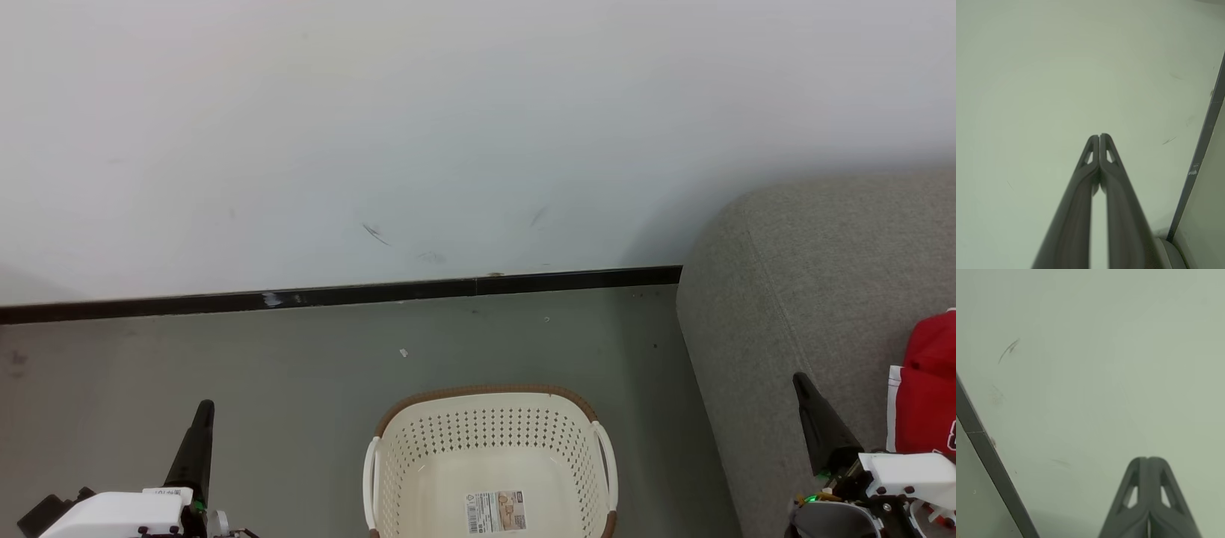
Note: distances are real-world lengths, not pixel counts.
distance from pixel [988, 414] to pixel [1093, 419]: 21 centimetres
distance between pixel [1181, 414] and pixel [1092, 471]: 22 centimetres
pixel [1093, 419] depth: 58 centimetres
